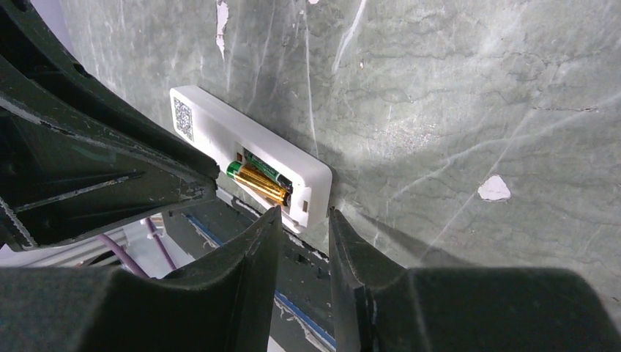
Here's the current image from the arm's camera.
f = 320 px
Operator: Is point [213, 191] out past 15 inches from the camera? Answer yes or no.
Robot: no
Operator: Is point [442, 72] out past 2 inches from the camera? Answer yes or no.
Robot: yes
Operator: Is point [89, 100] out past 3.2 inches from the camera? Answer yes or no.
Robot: yes
